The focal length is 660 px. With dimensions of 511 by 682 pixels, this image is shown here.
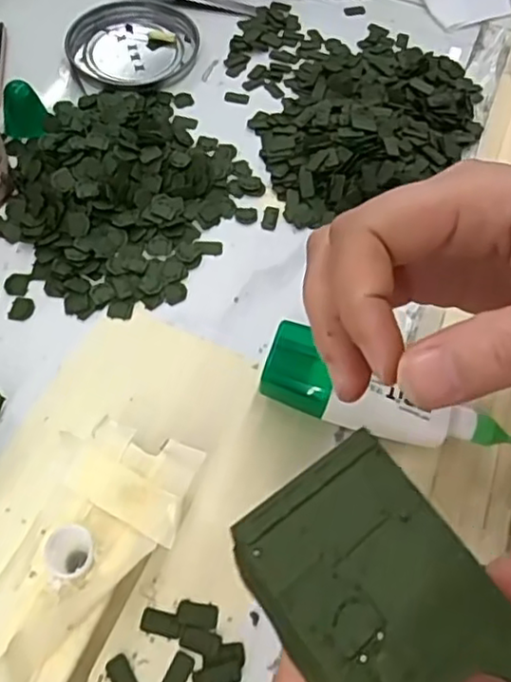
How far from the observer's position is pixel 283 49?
0.39 meters

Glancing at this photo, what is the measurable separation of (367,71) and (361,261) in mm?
241

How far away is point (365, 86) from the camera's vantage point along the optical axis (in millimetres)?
365

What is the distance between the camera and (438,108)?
14.23 inches

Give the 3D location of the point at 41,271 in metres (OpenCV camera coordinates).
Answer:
(-0.101, -0.033, 0.306)

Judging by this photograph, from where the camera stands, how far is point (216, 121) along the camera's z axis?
35.8 centimetres

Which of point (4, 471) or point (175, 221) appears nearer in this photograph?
point (4, 471)

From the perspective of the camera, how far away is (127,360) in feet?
0.96

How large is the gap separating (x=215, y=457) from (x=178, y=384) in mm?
35

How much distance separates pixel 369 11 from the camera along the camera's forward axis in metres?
0.41

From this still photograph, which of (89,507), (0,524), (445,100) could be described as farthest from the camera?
(445,100)

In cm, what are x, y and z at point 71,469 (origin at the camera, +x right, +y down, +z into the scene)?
(-6.4, 4.3, 23.7)

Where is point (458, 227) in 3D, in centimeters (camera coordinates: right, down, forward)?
(5.7, -3.2, 18.2)

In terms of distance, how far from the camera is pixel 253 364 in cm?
29.5

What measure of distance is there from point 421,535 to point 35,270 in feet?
0.70

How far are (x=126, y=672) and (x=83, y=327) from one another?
0.13 m

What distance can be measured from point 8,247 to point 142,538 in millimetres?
160

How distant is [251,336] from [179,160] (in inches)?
4.12

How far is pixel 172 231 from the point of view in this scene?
318mm

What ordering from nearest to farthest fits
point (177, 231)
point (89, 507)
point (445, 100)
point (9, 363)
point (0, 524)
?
point (89, 507), point (0, 524), point (9, 363), point (177, 231), point (445, 100)

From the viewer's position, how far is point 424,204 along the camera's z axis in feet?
0.59

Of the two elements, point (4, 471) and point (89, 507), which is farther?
point (4, 471)

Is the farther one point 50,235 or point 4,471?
point 50,235
